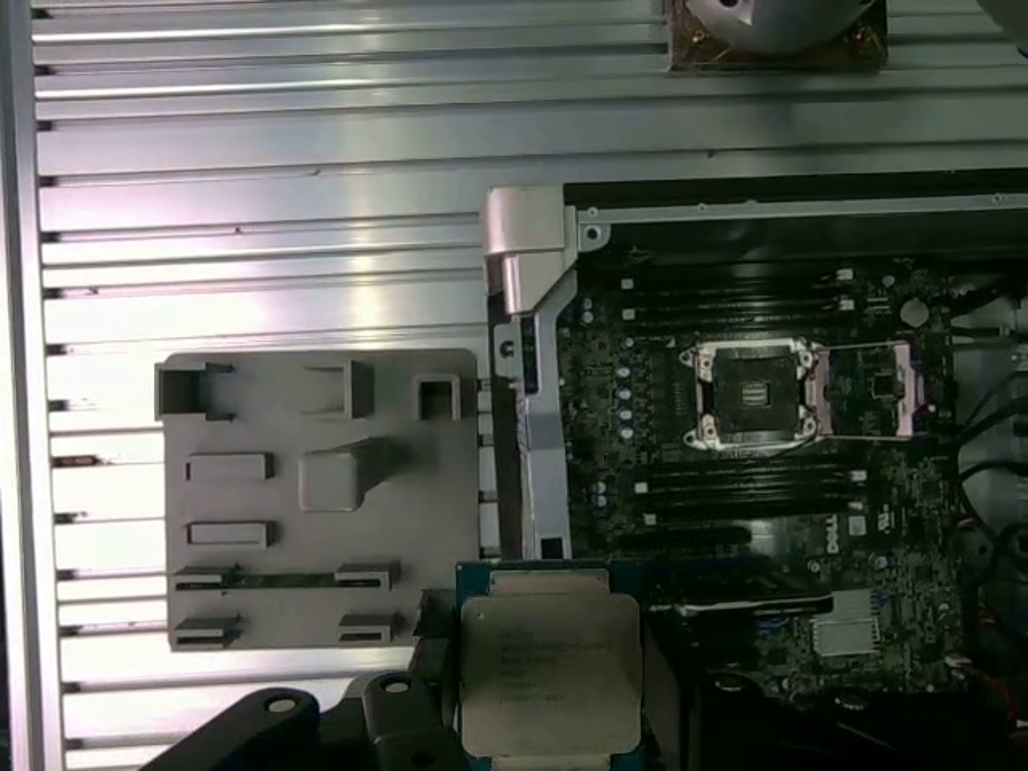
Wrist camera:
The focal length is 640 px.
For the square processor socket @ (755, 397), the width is 8.1 centimetres.
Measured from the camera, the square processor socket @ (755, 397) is 44.0 centimetres away.
